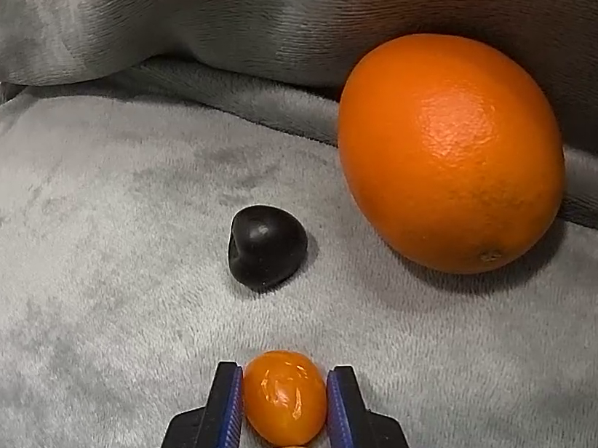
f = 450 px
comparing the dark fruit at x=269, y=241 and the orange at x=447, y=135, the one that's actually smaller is the dark fruit.
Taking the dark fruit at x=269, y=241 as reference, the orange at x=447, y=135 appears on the right side in the photo.
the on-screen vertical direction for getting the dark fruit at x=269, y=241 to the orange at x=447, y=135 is up
